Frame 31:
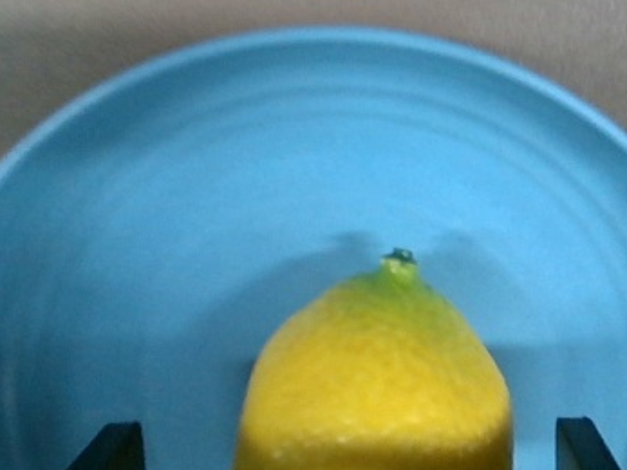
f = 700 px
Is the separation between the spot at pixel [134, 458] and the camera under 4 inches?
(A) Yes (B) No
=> (B) No
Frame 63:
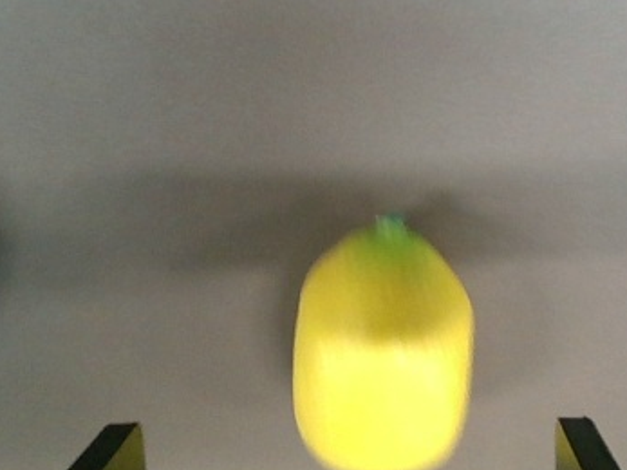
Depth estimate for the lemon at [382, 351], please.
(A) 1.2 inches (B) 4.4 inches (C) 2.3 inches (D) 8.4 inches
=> (D) 8.4 inches
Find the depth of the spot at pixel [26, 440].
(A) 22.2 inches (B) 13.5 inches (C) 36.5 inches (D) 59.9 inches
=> (B) 13.5 inches
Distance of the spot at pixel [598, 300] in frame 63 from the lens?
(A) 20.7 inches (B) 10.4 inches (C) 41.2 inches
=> (B) 10.4 inches
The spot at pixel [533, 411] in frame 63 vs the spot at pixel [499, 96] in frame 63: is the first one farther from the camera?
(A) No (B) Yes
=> (B) Yes
